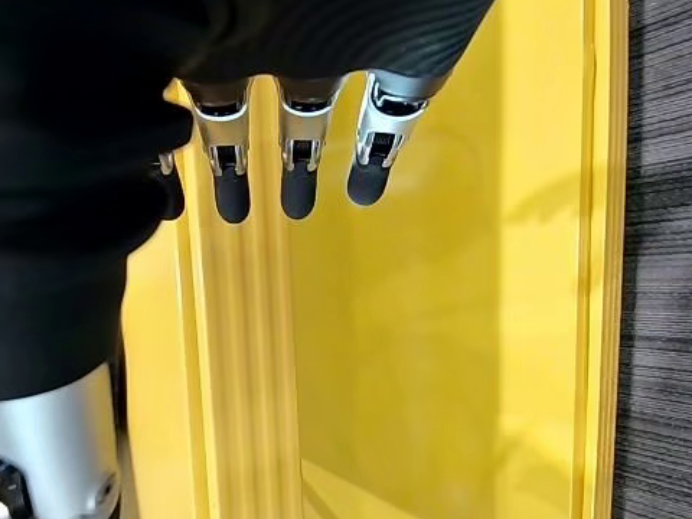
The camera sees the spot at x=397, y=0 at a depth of 7.2cm.
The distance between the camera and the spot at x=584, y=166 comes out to 32.6cm.
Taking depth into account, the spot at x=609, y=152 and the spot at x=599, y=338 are 12.0cm apart.
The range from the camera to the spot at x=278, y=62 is 7.8cm.
